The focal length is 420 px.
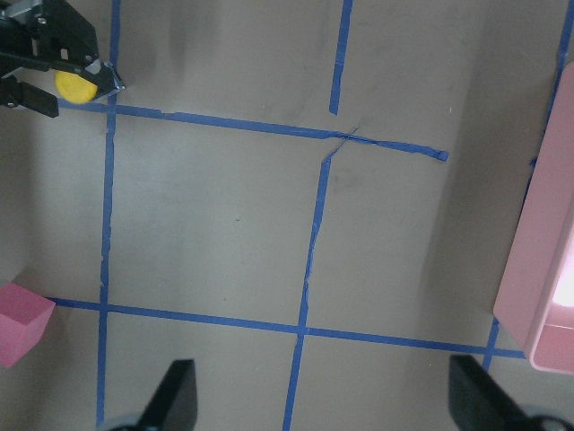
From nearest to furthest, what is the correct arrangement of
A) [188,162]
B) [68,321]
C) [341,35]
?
[341,35] → [188,162] → [68,321]

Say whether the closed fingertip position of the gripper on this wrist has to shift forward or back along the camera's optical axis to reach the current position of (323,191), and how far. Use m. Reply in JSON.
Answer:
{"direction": "forward", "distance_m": 0.320}

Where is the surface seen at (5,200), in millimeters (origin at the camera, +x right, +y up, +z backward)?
(-334, 18, -490)

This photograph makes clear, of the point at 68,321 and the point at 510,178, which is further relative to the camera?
the point at 68,321

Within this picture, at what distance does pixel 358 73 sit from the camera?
454 mm

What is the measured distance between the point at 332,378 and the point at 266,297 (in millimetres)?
135

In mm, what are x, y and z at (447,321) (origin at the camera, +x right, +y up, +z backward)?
(195, -129, -511)

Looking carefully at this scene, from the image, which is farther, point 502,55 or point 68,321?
point 68,321

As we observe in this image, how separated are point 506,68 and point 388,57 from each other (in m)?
0.129

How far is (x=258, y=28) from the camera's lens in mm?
445

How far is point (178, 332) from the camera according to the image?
519 mm

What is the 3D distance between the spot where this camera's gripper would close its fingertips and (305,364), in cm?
38.4

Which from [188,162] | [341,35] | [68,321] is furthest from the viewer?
[68,321]

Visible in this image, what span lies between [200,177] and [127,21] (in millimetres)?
182

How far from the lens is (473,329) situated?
1.683 feet

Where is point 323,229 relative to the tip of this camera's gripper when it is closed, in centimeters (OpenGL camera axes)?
(2.8, 4.1, -32.8)

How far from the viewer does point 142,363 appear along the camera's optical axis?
52.6 centimetres

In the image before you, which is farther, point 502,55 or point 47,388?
point 47,388

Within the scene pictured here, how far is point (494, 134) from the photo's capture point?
0.466 metres

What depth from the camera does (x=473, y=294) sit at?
50.4 centimetres

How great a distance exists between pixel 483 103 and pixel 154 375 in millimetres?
509

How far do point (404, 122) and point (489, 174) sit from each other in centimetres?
11.5

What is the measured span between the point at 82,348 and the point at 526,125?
59.1 cm

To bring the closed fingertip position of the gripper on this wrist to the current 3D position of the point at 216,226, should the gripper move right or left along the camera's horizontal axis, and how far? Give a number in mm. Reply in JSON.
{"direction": "left", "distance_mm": 97}

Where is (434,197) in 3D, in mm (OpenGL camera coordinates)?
(168, 21, -480)

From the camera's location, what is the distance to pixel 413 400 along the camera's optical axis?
53.2 cm

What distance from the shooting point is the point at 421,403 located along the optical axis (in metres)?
0.533
